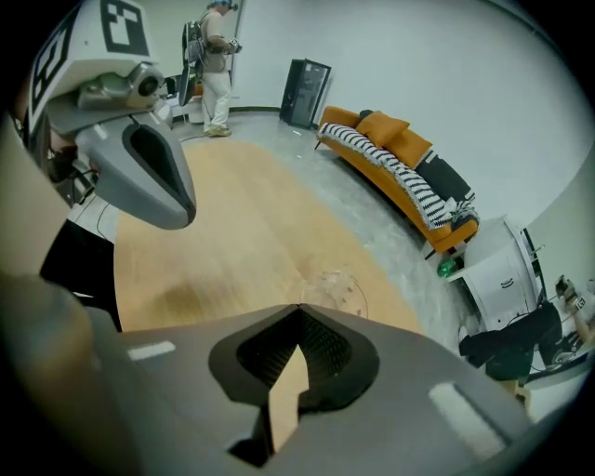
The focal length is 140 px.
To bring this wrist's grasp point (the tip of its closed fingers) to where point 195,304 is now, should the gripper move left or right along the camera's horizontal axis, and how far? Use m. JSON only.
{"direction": "left", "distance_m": 0.141}

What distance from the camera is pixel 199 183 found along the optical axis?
0.920ft

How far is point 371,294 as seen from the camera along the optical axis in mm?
241

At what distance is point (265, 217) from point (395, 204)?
1542 millimetres

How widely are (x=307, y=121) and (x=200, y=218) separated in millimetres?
2993

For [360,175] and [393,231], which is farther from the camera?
[360,175]

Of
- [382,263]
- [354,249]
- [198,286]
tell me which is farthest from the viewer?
[382,263]

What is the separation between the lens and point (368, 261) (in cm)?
27.6

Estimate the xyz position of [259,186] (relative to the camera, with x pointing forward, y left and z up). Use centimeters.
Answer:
(32.1, 9.3, 11.9)

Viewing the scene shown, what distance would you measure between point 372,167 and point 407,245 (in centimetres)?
74.1

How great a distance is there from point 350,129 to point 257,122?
66.09 inches

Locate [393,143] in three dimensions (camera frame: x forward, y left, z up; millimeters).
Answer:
(1110, -958, 933)

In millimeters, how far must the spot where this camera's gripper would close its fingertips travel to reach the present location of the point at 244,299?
116

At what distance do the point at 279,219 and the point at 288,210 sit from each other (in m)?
0.034

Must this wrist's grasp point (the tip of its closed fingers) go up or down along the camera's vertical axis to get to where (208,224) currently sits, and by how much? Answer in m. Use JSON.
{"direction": "up", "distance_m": 0.074}

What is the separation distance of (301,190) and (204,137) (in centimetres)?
202.0

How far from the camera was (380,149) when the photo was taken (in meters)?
1.098

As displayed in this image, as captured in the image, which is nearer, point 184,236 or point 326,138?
point 184,236

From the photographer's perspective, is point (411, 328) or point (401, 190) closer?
point (411, 328)

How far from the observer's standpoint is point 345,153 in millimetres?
1283

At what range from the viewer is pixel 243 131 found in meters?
1.664

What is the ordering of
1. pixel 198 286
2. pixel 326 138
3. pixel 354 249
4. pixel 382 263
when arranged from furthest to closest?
pixel 326 138
pixel 382 263
pixel 354 249
pixel 198 286

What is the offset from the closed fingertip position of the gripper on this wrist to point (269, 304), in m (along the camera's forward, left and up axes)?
(0.087, 0.037, -0.048)

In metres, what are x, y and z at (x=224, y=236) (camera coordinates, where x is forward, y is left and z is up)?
(0.231, 0.131, -0.001)

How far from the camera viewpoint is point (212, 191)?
0.276 meters

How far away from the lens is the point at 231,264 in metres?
0.210

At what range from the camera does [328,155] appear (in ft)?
5.363
